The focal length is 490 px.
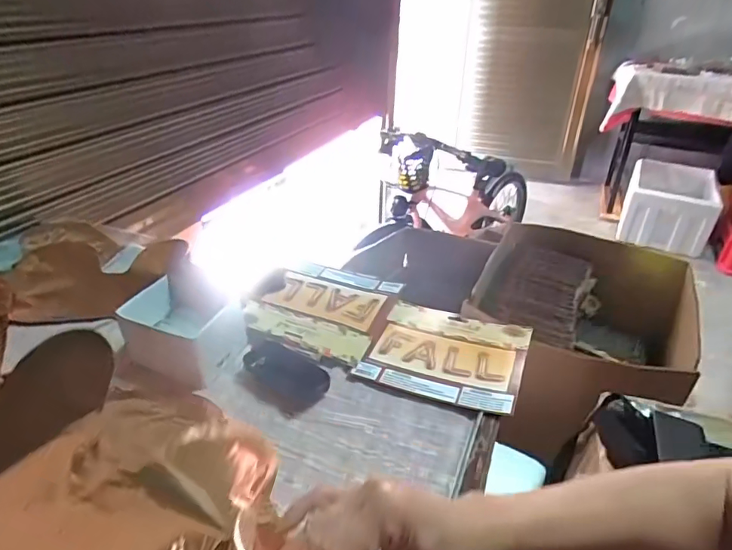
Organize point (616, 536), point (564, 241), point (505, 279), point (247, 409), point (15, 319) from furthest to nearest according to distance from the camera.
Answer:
point (564, 241) > point (505, 279) > point (15, 319) > point (247, 409) > point (616, 536)

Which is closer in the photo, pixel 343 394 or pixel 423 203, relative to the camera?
pixel 343 394

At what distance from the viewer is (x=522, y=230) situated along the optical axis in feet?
4.378

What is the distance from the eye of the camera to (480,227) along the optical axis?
210.5cm

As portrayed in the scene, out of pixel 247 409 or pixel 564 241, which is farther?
pixel 564 241

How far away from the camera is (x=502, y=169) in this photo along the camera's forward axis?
2.067m

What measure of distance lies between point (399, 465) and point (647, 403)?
52.0cm

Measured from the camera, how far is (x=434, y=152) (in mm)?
1507

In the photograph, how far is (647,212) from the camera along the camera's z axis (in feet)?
8.193

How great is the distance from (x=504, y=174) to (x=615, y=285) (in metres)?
0.910

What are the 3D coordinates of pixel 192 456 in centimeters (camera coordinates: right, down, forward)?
(-14.4, 15.1, 40.5)

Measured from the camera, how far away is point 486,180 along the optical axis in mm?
1944

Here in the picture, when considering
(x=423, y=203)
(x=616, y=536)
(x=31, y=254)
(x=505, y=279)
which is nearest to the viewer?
(x=616, y=536)

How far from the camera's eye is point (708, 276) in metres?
2.275

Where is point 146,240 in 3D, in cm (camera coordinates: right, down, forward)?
(-38.3, -6.0, 84.6)

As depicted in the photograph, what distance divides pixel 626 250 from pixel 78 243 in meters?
1.295

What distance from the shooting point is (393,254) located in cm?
153.5

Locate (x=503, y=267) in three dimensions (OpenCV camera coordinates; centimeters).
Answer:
(34.1, -2.0, 120.2)

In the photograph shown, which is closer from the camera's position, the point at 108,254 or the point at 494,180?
the point at 108,254

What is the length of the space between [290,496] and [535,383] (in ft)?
2.088

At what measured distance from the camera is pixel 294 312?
0.661 m

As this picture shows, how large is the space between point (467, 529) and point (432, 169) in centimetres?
136.0

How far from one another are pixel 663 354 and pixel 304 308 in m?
1.056
